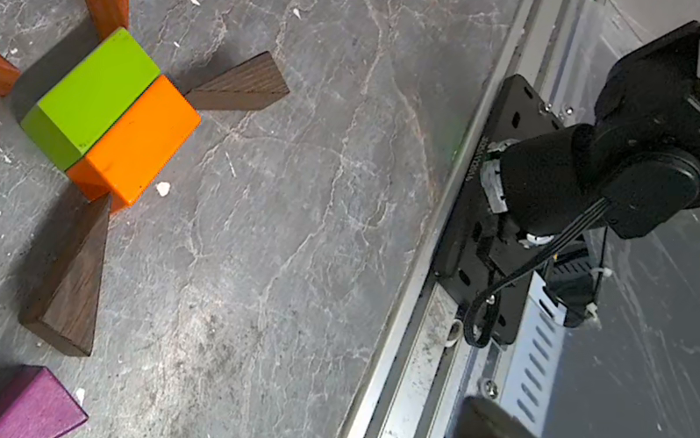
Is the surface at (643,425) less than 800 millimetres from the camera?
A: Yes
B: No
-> A
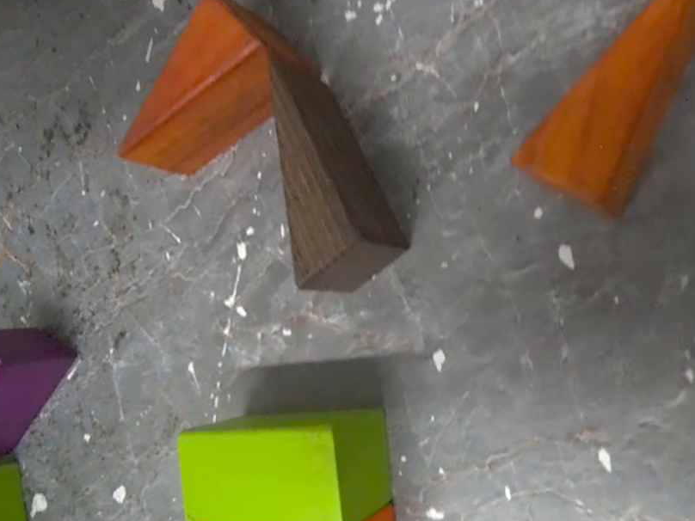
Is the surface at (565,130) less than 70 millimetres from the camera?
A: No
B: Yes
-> A
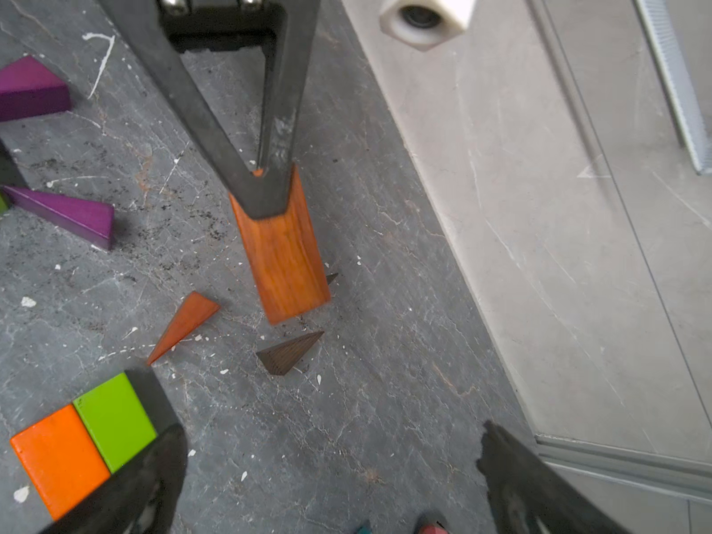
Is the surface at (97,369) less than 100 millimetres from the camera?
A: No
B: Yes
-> A
